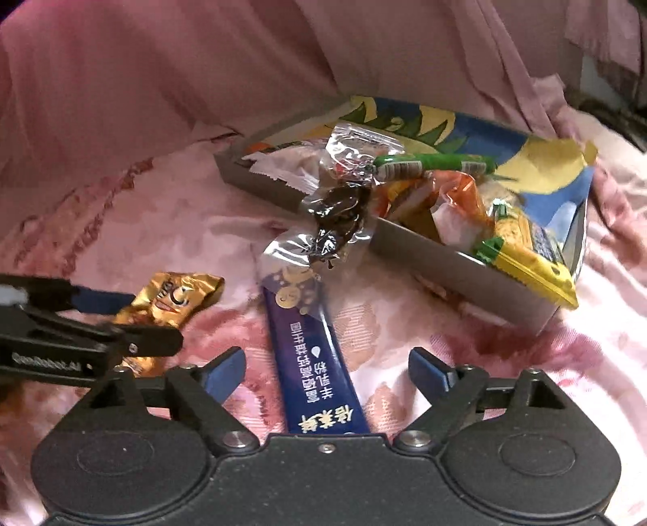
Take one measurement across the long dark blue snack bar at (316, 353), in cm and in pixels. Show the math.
True size ~ 3.7 cm
Edges: (277, 366), (338, 346)
Size in pixels = sqrt((338 - 277)**2 + (366 - 346)**2) = 64 px
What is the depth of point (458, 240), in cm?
15.7
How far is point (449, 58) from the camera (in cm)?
34.1
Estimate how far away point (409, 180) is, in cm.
18.4
